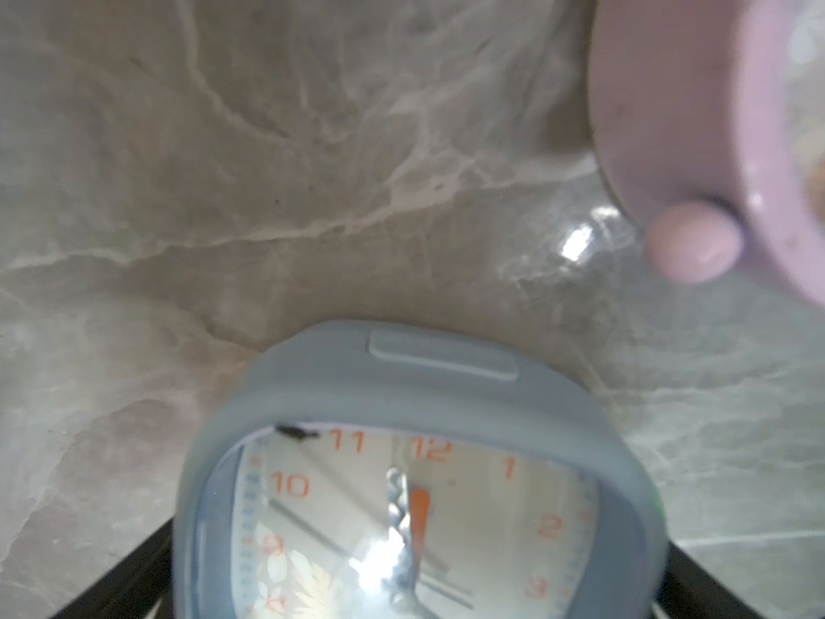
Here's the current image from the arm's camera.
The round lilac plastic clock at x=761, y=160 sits 9.6 cm from the gripper's fingertips.
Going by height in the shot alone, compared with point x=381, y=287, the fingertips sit lower.
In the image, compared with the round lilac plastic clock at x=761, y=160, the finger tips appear lower.
